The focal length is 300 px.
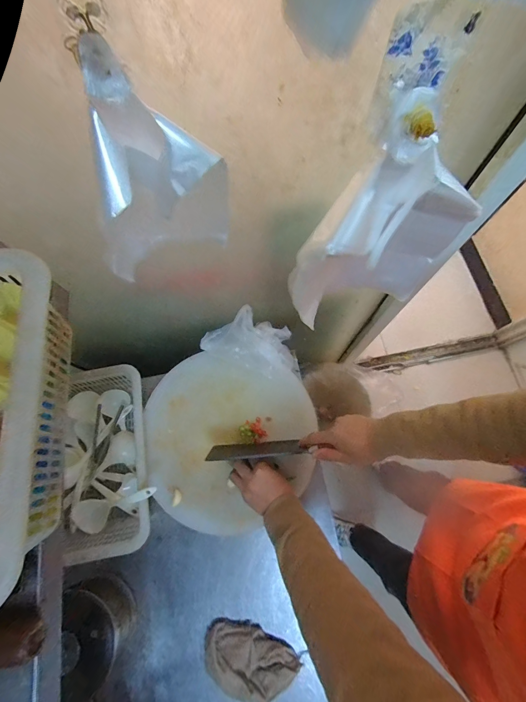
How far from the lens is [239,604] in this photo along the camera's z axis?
58.1cm

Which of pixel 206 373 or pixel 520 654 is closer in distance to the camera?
pixel 520 654

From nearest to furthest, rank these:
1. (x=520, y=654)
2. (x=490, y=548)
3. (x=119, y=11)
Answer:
(x=119, y=11) < (x=520, y=654) < (x=490, y=548)

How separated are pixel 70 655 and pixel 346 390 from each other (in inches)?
37.78

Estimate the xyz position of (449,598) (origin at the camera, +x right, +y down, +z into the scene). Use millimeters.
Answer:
(360, 477, 577)

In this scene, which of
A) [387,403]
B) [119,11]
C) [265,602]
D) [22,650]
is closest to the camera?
[119,11]

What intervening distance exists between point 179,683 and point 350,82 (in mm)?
916

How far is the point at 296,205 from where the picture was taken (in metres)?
0.380

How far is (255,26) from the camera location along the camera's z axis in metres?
0.212

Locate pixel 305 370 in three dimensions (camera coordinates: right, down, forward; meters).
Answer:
(0.158, 0.072, 1.115)

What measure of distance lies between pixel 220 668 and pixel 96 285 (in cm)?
68.7

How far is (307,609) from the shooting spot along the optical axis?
0.354 m

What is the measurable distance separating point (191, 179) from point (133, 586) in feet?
2.413

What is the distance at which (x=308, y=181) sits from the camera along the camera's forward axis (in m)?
0.349

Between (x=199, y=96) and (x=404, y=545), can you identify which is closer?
(x=199, y=96)

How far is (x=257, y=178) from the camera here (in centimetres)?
33.2

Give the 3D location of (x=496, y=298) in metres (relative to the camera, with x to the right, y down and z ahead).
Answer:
(1.169, -0.263, 1.497)

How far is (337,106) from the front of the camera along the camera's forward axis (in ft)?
0.907

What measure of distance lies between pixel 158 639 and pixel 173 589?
81 millimetres

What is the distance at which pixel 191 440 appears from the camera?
63.0 centimetres

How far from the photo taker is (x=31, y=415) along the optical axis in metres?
0.209

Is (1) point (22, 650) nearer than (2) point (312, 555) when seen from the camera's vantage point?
Yes

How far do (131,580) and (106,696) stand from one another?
161mm
